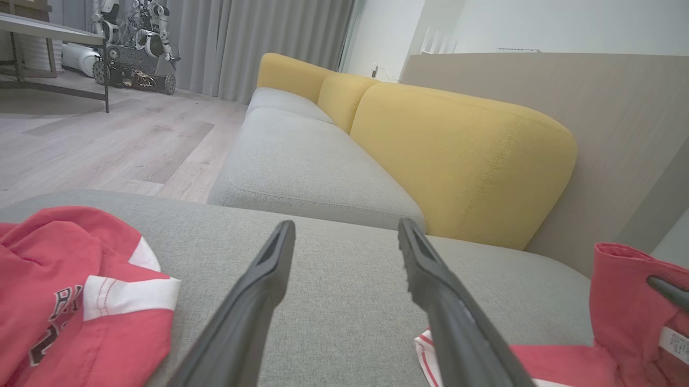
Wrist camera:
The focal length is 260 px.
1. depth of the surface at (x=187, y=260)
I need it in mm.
279 millimetres.
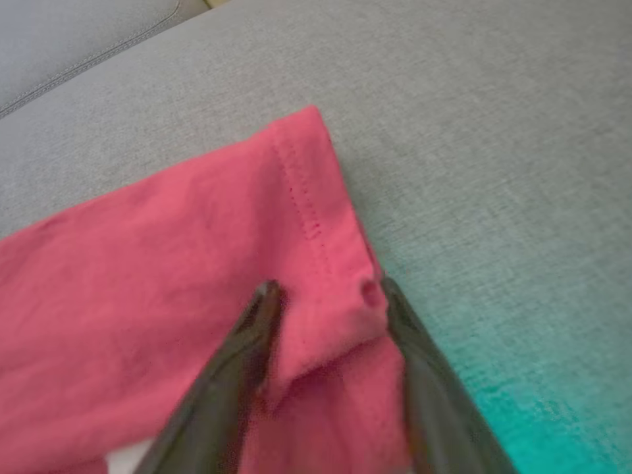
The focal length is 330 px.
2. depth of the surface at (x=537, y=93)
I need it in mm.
124 millimetres.
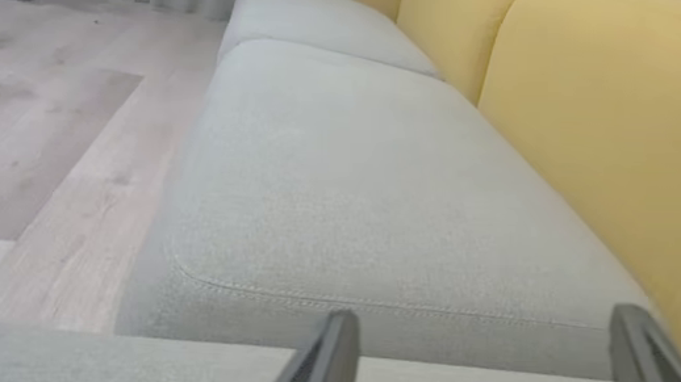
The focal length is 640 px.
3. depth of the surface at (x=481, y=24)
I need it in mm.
1664 millimetres.
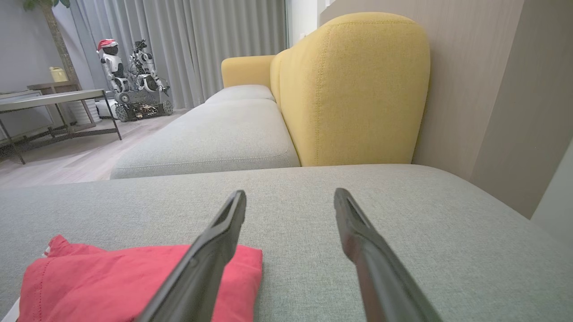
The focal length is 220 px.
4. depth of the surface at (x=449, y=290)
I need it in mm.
200 millimetres.
